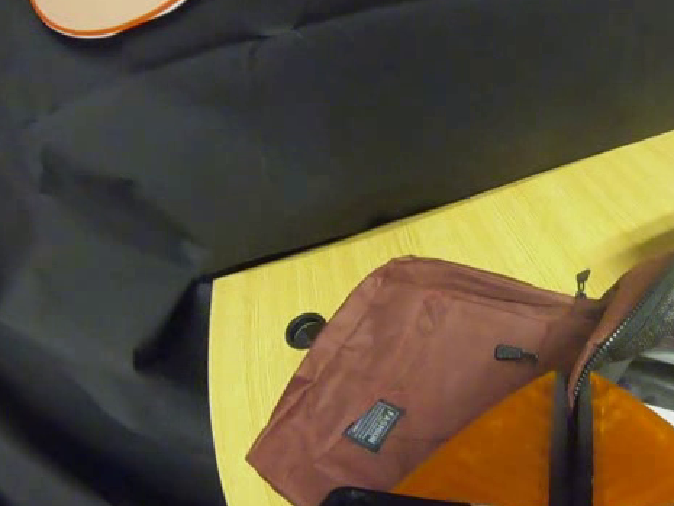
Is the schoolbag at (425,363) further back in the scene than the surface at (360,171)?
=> No.
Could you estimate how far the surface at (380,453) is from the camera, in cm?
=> 36.2 cm.
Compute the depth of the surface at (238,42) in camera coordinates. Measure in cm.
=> 38.4 cm.
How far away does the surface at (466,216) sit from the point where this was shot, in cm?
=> 58.3 cm.
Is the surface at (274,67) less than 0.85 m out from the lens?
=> Yes.
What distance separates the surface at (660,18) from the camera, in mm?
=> 361 mm.
